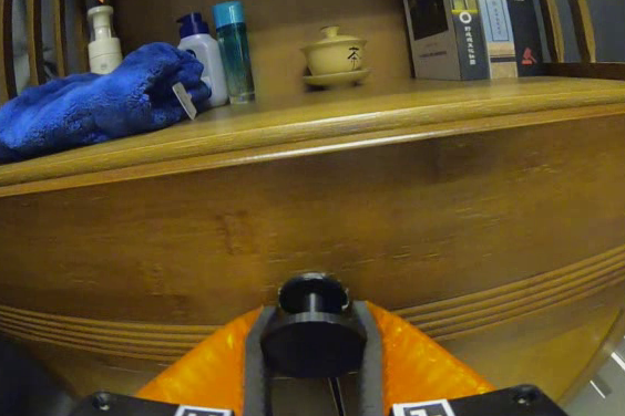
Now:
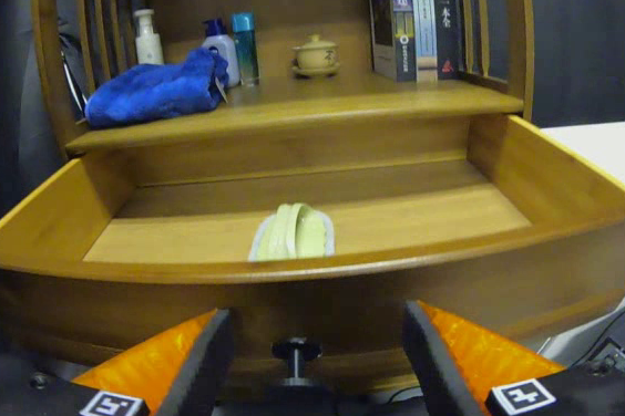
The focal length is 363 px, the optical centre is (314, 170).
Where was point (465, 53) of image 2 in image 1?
[553, 37]
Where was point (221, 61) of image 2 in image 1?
[191, 63]
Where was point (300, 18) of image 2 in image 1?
[310, 13]
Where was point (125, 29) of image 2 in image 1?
[77, 34]
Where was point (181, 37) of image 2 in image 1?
[148, 41]
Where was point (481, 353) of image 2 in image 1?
on the gripper
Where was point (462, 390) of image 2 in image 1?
on the gripper
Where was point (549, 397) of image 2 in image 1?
on the gripper
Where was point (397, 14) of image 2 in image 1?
out of view
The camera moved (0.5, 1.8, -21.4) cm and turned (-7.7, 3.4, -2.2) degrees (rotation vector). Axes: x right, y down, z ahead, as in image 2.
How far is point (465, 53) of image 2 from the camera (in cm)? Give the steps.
In image 1: (553, 37)
Lens distortion: too large to triangulate
Estimated depth ≈ 49.6 cm
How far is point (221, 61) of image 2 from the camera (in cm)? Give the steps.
In image 1: (191, 63)
Lens distortion: too large to triangulate
Estimated depth ≈ 53.1 cm
